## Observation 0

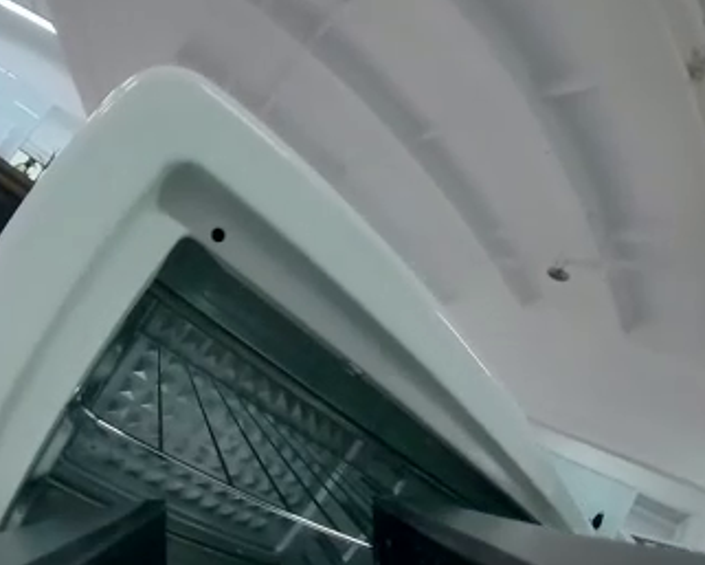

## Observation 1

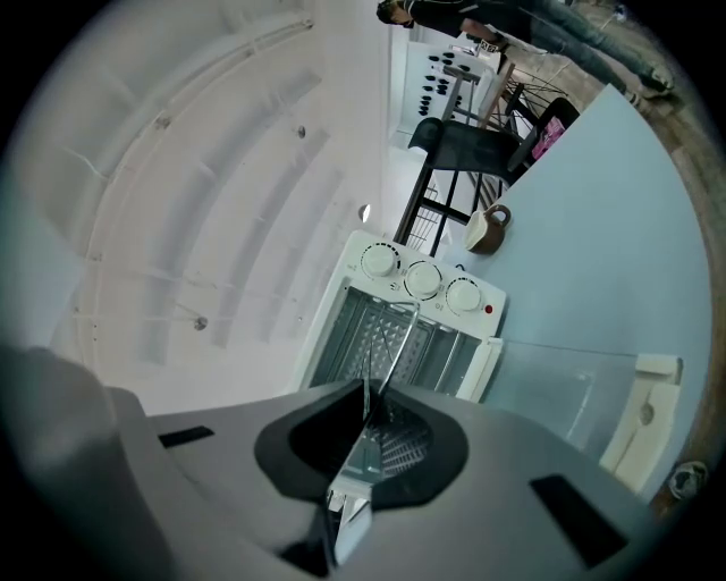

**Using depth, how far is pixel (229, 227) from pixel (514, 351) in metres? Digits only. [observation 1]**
3.50

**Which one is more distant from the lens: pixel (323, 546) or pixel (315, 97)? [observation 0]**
pixel (315, 97)

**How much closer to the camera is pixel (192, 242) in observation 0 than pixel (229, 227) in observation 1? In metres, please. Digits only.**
2.24

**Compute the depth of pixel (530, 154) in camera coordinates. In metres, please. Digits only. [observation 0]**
2.96

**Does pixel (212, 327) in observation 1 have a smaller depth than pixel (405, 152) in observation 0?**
Yes.

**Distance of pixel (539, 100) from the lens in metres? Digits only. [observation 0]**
2.51

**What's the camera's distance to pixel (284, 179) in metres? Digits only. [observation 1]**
2.93

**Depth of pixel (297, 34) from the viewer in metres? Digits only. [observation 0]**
2.89

